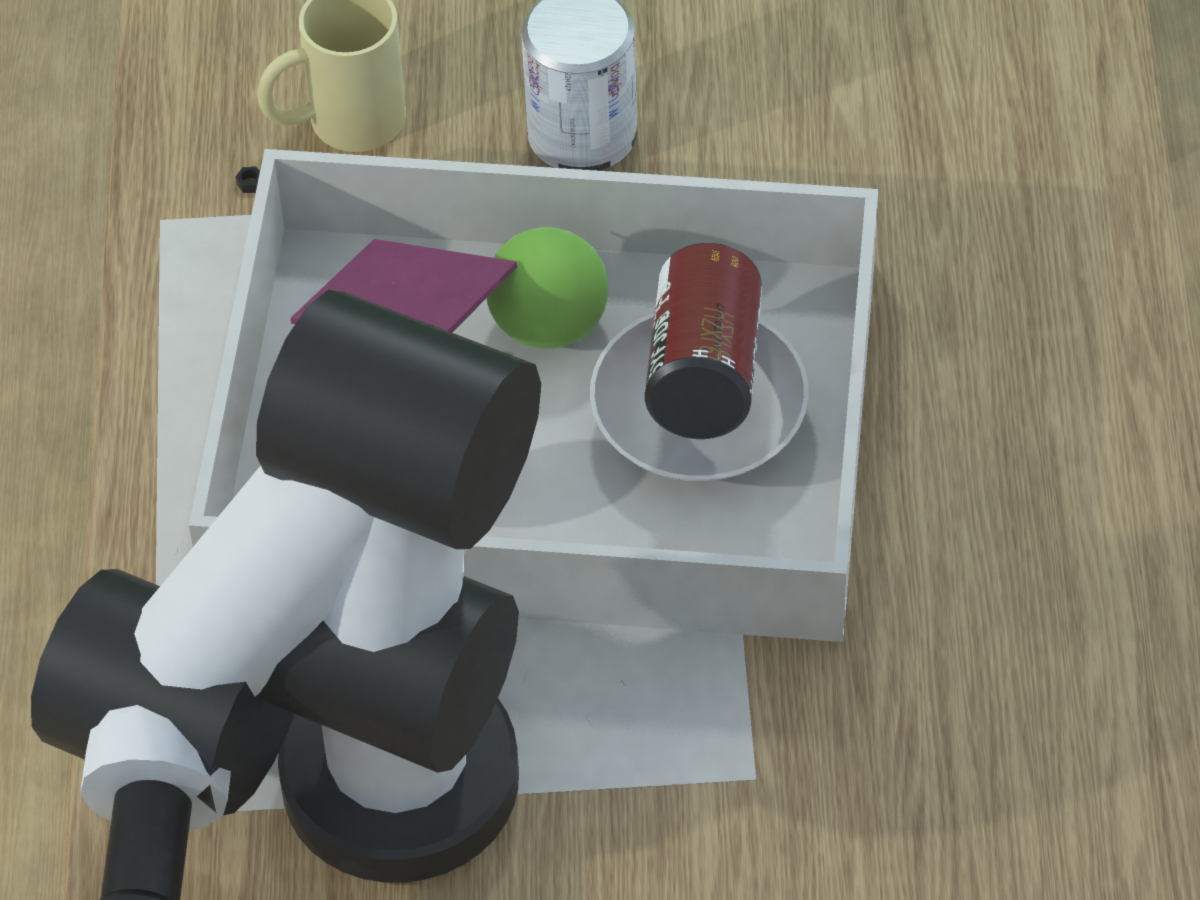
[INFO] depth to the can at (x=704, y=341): 2.43 m.
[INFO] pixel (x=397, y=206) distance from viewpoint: 2.60 m.
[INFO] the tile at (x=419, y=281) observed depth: 2.51 m.
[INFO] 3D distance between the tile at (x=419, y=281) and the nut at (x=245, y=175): 0.21 m.
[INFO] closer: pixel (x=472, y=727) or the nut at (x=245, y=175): Pixel (x=472, y=727).
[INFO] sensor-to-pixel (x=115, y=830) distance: 2.22 m.
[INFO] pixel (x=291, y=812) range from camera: 2.35 m.
